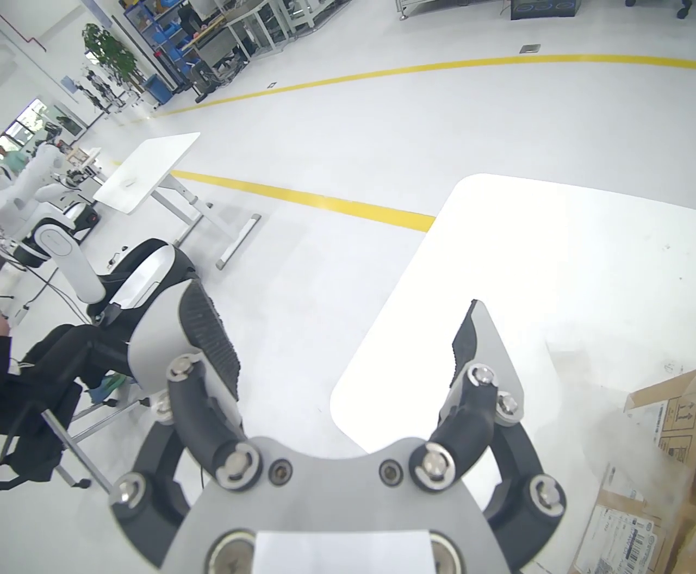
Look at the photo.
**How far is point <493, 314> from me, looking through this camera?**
0.422m

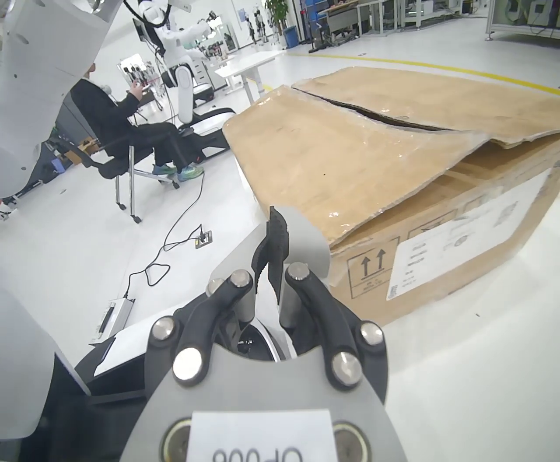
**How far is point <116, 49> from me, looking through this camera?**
4.357m

